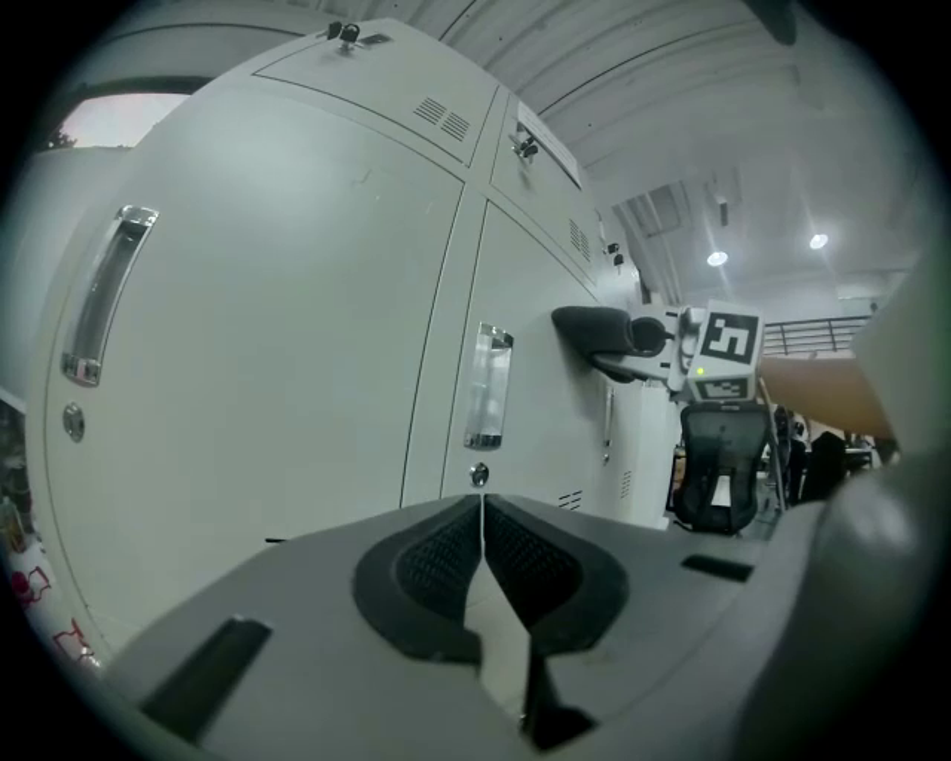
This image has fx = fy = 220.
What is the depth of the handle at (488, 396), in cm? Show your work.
Actual size ≈ 10.8 cm
Opposite edges: (482, 449), (496, 328)
Apparent size = √((496 - 482)² + (449 - 328)²) = 122 px
Depth = focal length × actual size / apparent size = 220 × 10.8 / 122 = 19.5 cm
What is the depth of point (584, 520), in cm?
7.5
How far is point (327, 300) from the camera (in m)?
0.116
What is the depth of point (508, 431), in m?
0.204
